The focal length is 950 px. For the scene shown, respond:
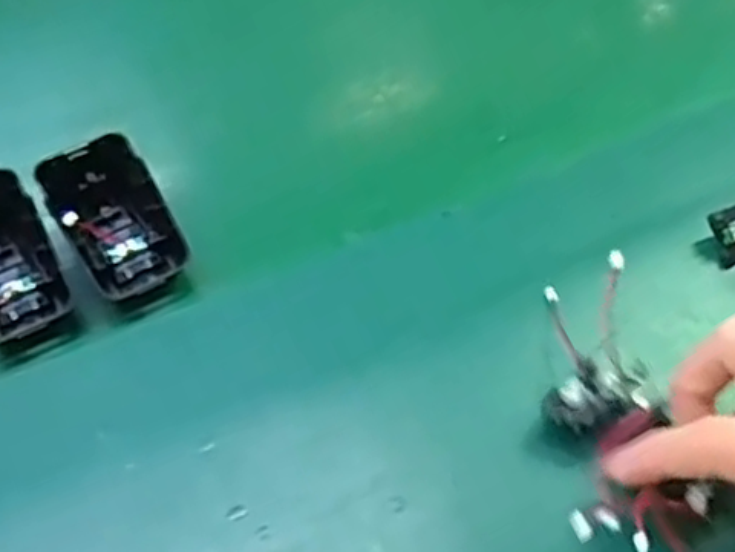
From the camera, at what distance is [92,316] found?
1.328ft

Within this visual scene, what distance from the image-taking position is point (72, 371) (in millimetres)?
390

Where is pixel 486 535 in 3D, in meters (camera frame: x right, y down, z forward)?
(0.043, 0.094, 0.343)

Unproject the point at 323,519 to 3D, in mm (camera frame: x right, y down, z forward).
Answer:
(-16, 88, 345)

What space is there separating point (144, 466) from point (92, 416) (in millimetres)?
33

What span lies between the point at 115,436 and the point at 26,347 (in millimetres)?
63

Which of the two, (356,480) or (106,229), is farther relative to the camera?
(106,229)

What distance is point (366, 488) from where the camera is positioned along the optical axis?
35.3 cm

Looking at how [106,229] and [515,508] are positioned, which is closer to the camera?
[515,508]

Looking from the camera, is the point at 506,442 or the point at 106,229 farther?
the point at 106,229

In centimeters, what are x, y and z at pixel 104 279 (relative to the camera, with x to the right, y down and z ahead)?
(-11.1, 0.2, 40.5)

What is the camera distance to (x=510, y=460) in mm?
358

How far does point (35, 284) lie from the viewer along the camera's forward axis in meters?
0.40

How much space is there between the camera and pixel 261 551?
0.34 m

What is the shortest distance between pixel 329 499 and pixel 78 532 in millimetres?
91

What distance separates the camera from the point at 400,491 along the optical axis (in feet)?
1.16

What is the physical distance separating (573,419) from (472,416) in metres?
0.04

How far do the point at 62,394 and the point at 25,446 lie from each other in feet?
0.08

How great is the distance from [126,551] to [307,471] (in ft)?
0.23

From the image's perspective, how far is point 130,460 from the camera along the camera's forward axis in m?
0.36

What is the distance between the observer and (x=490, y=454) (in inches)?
14.16
